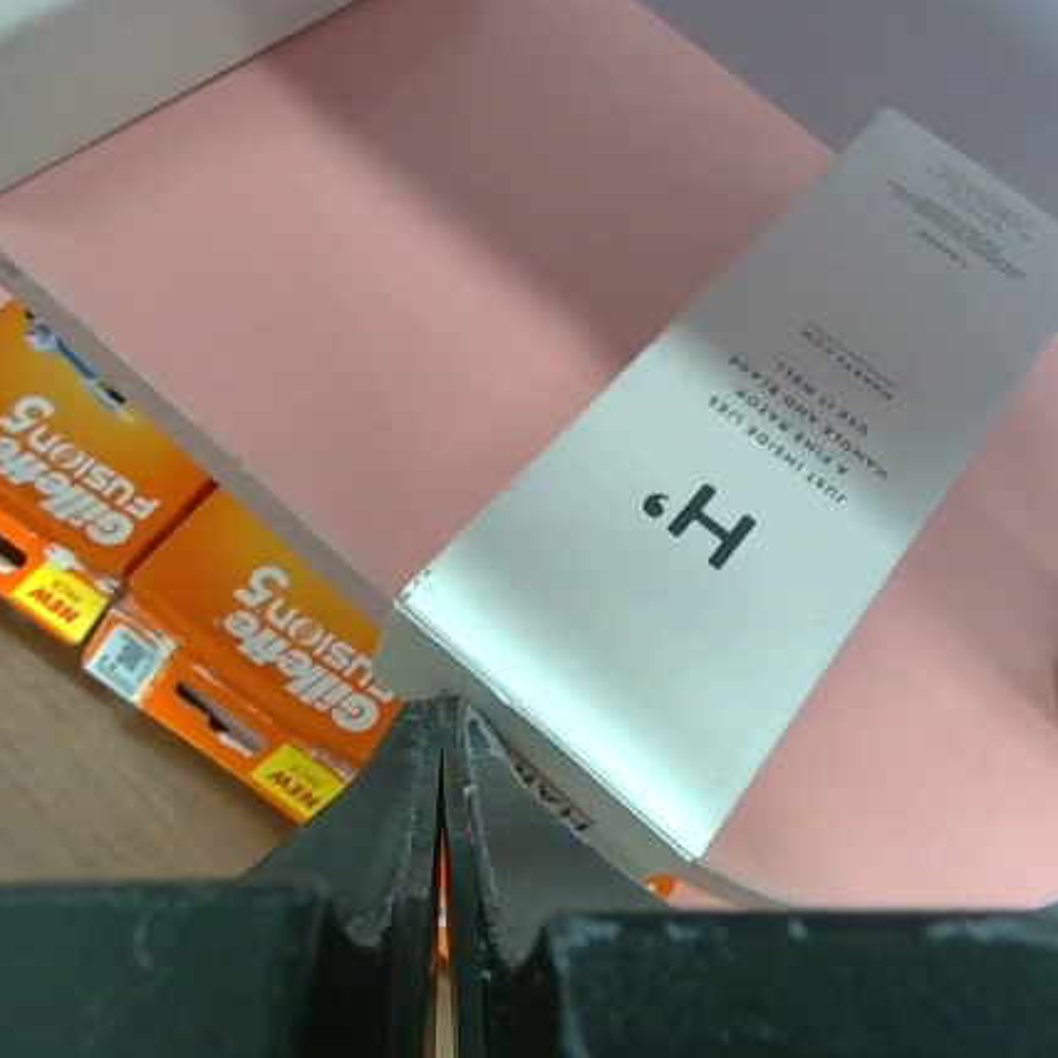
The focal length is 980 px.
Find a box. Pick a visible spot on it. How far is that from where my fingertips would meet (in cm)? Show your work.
Where the fingertips would meet: pixel (441, 722), depth ≈ 14.9 cm
Box: pixel (642, 608), depth ≈ 14.7 cm
Ahead = object depth − fingertip depth = 14.7 − 14.9 = -0.2 cm
Right of the fingertips ≈ 3.0 cm
Down from the fingertips ≈ -1.7 cm
Total distance = √(ahead² + right² + down²) = √((-0.2)² + 3.0² + (-1.7)²) = 3.5 cm
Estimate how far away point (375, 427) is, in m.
0.19
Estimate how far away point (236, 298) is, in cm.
19.5
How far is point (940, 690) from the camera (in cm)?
19.2
